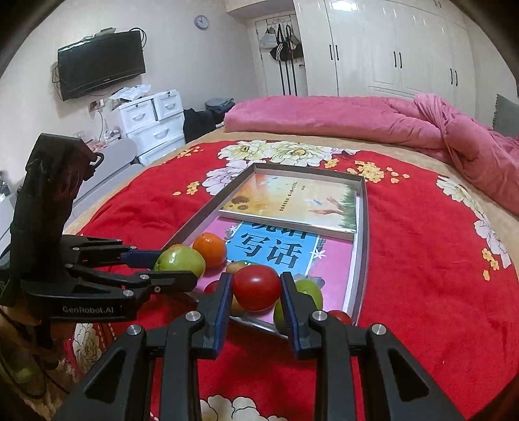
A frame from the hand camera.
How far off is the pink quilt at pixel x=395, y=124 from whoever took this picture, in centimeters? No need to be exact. Somewhere near 49cm.
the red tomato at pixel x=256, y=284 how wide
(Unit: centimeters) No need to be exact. Roughly 3cm.
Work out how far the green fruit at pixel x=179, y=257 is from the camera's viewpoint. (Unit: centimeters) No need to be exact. The depth is 16cm.
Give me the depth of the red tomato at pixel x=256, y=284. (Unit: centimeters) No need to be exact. That's 10cm.
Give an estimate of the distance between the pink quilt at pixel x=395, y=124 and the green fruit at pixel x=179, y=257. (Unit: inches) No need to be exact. They're about 29in apart.
